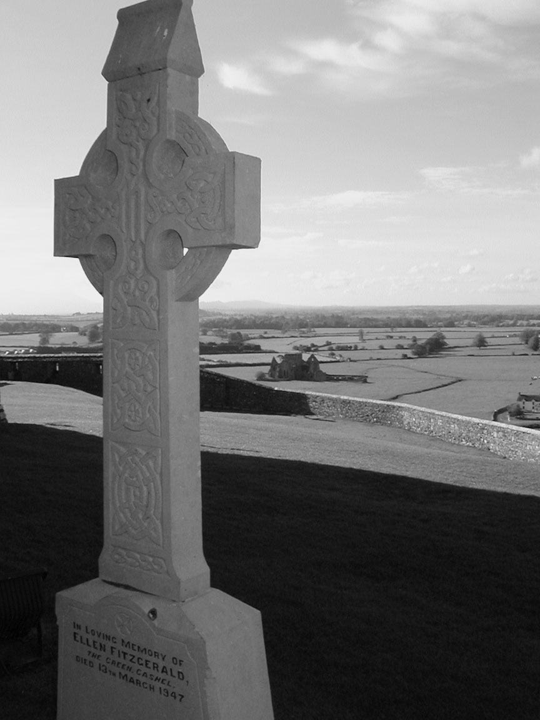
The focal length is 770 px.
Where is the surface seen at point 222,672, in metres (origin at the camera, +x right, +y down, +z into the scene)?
(-0.21, 1.35, 3.32)

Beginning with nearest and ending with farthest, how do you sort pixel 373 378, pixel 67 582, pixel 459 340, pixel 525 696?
pixel 525 696 → pixel 67 582 → pixel 373 378 → pixel 459 340

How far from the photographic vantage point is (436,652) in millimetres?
5348

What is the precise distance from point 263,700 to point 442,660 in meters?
2.13

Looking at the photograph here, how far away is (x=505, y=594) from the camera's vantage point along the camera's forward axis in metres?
6.77

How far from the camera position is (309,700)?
4484 mm

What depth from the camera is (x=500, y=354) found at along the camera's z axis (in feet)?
172

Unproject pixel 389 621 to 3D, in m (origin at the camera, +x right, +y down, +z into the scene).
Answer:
(0.91, 1.98, 5.83)

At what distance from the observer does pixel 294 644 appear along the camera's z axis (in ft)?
17.3

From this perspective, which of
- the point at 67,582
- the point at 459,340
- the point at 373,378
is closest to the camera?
the point at 67,582

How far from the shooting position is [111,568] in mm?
3701

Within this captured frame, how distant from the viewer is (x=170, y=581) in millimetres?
3496

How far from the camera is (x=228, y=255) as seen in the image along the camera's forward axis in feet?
11.2

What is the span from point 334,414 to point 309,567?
1871cm

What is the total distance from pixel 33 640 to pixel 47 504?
359cm

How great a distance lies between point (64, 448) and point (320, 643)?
25.4 feet

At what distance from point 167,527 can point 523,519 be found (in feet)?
24.8

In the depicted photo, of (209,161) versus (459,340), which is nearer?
(209,161)

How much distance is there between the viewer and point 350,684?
15.6ft

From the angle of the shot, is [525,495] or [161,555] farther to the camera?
[525,495]

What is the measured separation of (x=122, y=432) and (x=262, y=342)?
46675 millimetres

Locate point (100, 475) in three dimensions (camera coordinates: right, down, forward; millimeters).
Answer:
(-2201, 1504, 9984)

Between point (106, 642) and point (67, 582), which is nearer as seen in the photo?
point (106, 642)
